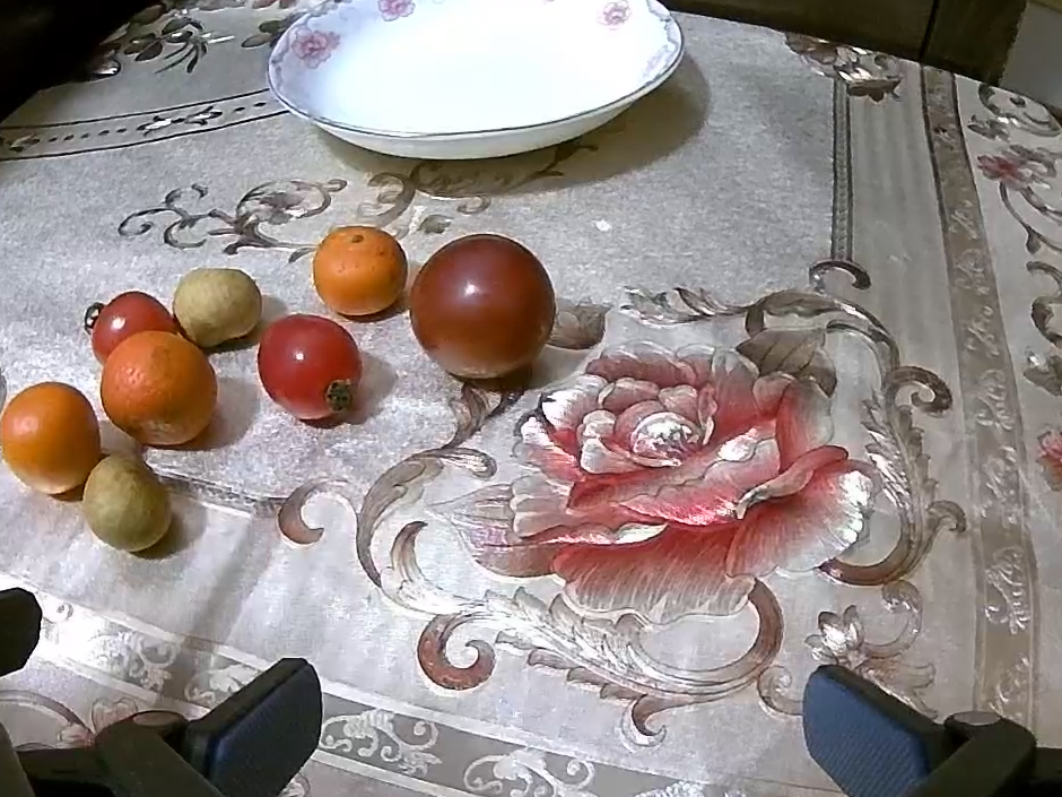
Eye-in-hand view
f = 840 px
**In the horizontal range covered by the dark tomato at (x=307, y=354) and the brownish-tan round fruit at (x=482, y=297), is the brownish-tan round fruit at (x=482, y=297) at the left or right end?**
right

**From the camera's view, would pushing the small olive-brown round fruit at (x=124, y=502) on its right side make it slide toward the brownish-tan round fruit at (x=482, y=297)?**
no

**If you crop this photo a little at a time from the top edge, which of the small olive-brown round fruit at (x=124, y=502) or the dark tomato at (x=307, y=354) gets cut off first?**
the dark tomato

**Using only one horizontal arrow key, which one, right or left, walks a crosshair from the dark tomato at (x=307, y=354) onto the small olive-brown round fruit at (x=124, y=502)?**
left

